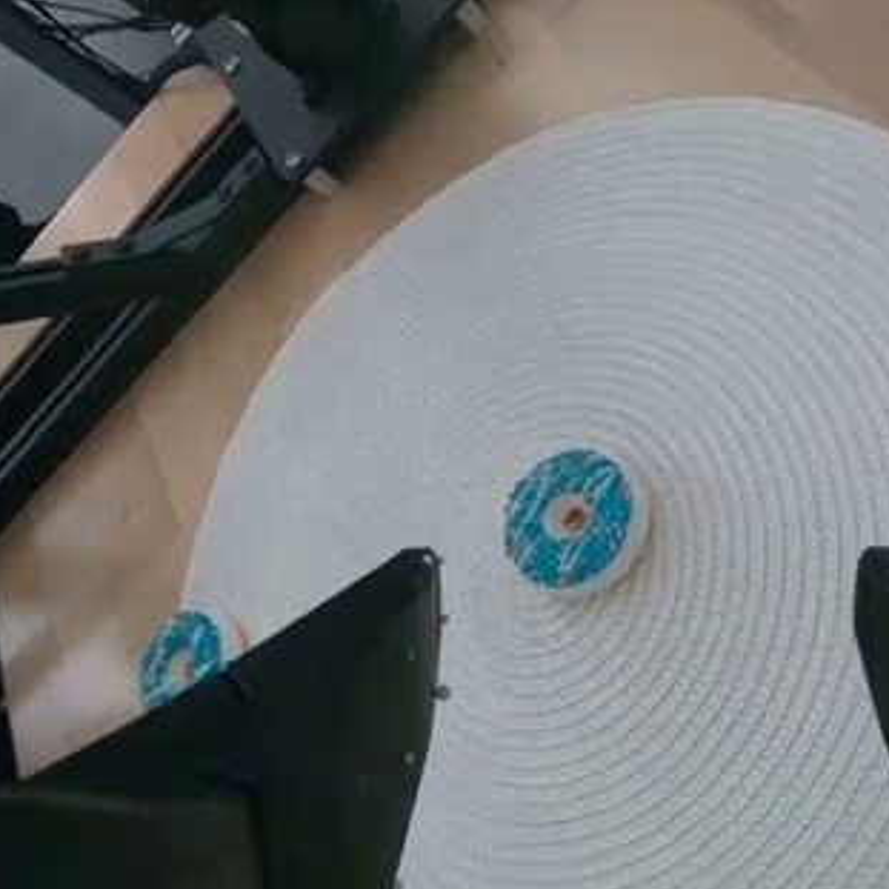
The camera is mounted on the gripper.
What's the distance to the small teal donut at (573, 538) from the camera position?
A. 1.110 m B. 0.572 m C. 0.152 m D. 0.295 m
D
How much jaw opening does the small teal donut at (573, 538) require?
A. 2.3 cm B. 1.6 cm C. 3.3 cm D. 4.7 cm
D
